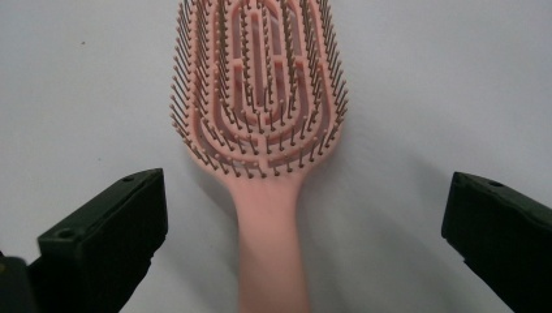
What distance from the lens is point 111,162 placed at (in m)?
0.129

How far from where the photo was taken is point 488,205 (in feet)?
0.235

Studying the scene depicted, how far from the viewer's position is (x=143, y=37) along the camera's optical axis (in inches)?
5.87

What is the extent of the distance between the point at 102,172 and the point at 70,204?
0.060 feet

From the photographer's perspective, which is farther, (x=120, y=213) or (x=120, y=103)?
(x=120, y=103)

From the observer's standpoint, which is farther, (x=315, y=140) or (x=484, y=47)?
(x=484, y=47)

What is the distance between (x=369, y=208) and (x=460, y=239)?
1.55 inches

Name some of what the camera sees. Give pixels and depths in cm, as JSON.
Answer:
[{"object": "pink hairbrush", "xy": [261, 111], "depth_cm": 11.7}]

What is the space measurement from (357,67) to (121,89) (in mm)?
117

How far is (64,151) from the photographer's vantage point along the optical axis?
131mm

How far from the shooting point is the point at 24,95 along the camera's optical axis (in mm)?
141

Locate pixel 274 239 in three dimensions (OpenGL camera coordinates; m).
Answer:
(-0.001, -0.028, -0.096)

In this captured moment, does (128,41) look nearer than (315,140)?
No

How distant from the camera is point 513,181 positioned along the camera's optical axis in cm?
11.9

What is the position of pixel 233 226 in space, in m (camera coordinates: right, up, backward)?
(-0.017, -0.029, -0.118)

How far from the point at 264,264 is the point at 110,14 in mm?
156

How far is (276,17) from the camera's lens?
0.461 feet

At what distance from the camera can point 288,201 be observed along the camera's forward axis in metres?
0.101
